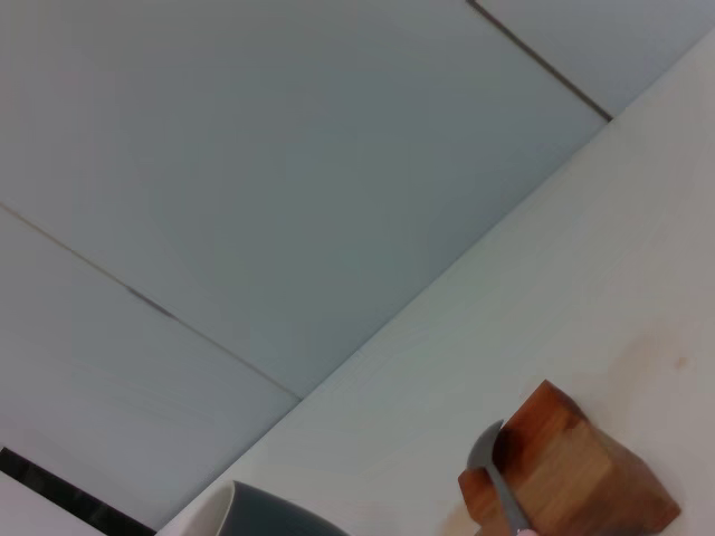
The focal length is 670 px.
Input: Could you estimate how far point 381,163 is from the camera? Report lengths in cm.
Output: 51.6
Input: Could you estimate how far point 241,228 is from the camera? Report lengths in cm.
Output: 57.8
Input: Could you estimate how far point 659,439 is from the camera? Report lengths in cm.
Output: 23.3
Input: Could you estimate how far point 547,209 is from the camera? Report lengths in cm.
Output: 45.4
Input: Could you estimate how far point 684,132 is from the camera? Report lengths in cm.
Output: 36.0
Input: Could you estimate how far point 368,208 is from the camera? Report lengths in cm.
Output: 54.1
